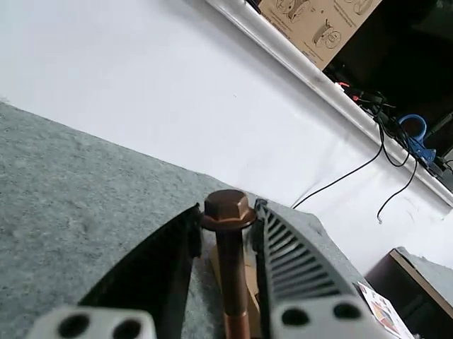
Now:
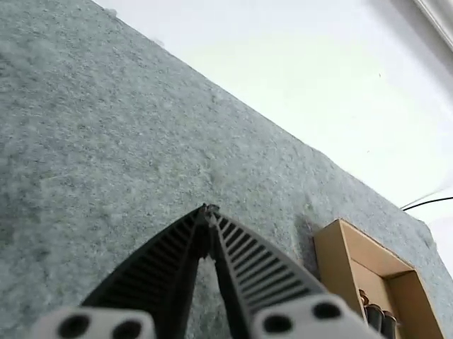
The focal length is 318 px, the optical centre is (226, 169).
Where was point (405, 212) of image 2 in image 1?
[295, 209]
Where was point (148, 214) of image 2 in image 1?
[6, 286]
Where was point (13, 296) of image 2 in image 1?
out of view
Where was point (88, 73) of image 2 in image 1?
out of view
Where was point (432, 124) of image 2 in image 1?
[290, 130]
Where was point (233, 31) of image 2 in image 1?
[84, 77]
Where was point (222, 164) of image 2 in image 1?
[97, 211]
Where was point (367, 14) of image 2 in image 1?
[206, 46]
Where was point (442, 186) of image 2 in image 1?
[316, 180]
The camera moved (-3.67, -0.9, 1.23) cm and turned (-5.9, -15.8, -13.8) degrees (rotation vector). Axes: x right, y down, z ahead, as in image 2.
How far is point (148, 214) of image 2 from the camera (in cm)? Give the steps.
Same point in image 1: (6, 286)
Lens distortion: small
Without the rotation = (6, 286) rotated by (5.9, 15.8, 13.8) degrees = (106, 200)
Parallax in x = 106 − 148 = -42 px
Pixels from centre = 106 − 226 = -120 px
Depth = (focal length × move right − pixels from centre × move ahead) / parallax = (318 × (-3.67) − (-120) × 1.23) / (-42) = (-1167.06 − (-147.6)) / (-42) = -1019.46 / (-42) = 24.3 cm
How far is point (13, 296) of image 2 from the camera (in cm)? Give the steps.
Same point in image 1: out of view, so can't triangulate
Estimated depth ≈ 15.8 cm
